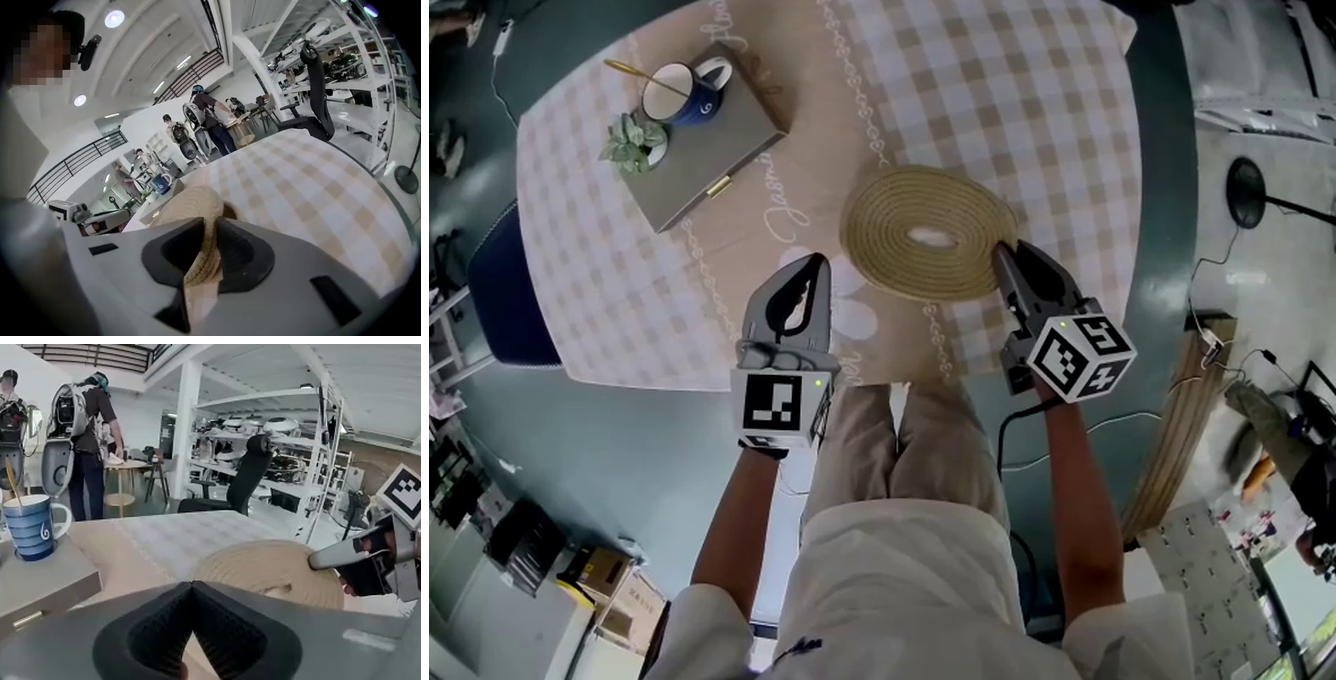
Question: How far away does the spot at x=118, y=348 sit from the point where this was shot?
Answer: 2.877 m.

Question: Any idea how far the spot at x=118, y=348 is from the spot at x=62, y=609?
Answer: 5.564 m.

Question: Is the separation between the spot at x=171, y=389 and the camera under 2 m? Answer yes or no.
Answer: No.

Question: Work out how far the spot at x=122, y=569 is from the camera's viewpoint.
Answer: 0.291 m.

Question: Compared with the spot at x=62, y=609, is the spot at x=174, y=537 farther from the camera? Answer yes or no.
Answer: Yes.

